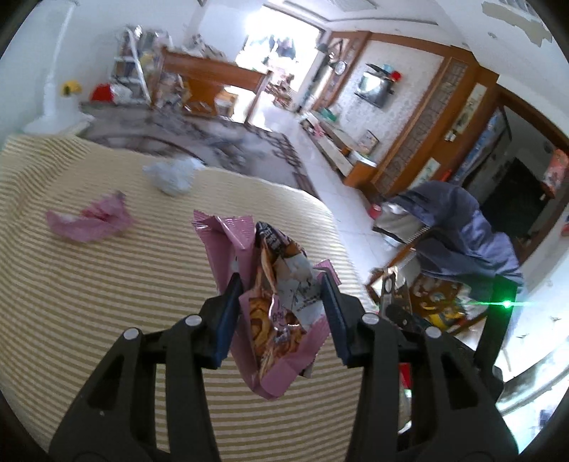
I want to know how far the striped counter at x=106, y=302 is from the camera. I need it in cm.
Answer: 17.2 centimeters.
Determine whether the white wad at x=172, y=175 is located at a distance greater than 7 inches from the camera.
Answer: Yes.
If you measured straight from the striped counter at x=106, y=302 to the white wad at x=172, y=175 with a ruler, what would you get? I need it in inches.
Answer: 8.0 inches.
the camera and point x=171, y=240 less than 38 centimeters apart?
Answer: Yes.
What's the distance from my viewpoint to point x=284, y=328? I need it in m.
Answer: 0.102 meters.
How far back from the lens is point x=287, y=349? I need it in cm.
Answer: 9.9 centimeters.
